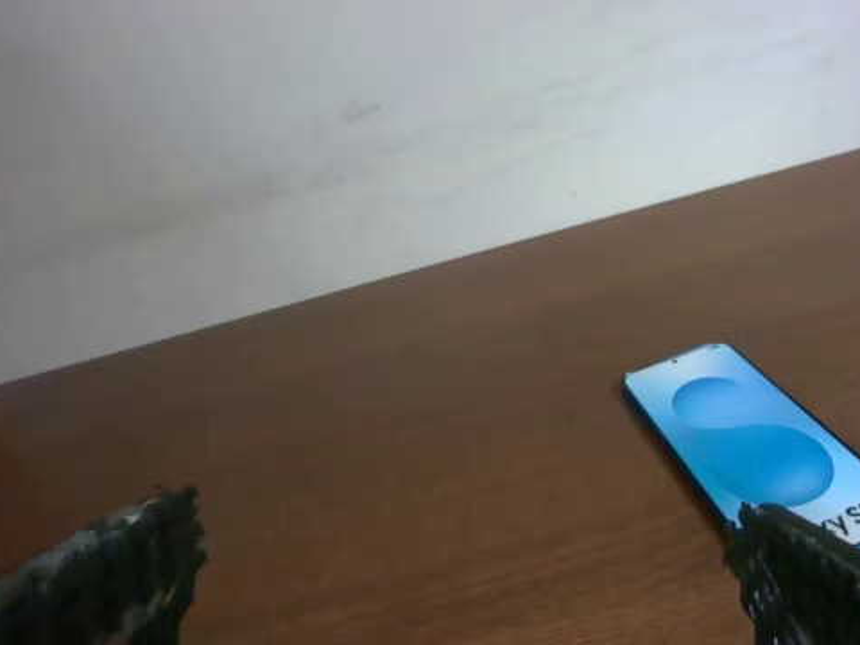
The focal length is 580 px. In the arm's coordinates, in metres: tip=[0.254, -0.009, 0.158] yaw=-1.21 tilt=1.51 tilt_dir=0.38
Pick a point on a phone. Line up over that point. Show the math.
Phone: pixel (760, 455)
Going straight down, the gripper lands: below the image
Offset right in the image ≈ 0.105 m
Offset up in the image ≈ 0.157 m
Image right, in the arm's axes = (cos(yaw), sin(yaw)) = (cos(-1.21), sin(-1.21)) = (0.353, -0.936)
Image up, in the arm's axes = (-sin(yaw), cos(yaw)) = (0.936, 0.353)
Move = offset right × image right + offset up × image up = 0.105 × (0.353, -0.936) + 0.157 × (0.936, 0.353) = (0.184, -0.043) m
Target = tip + move = (0.254, -0.009) + (0.184, -0.043) = (0.438, -0.052) m
Length of the move = √(0.184² + (-0.043)²) = 0.189 m
Lined up before the move (within 0.02 m)? 0.189 ≥ 0.02, so no
